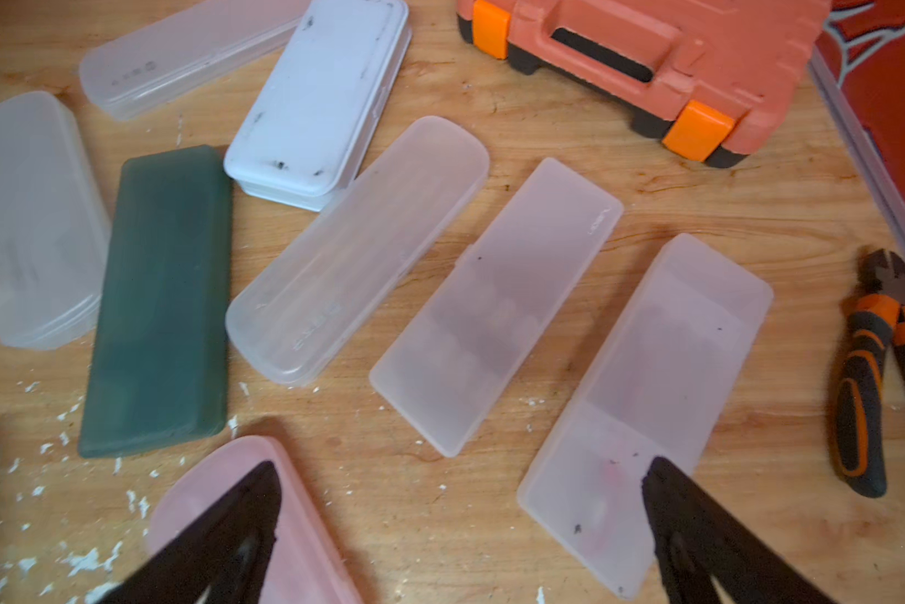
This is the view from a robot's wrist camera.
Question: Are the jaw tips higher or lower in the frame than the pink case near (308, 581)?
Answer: higher

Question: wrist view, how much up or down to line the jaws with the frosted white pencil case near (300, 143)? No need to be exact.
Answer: 0.04m up

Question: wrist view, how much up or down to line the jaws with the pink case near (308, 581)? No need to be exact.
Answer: 0.15m down

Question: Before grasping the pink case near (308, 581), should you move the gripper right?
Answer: no

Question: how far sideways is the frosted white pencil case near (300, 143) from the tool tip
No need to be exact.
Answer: 0.13m to the left

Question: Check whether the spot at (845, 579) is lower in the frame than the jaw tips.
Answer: yes

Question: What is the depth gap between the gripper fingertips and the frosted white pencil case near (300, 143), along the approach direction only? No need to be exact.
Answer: roughly 0.23m

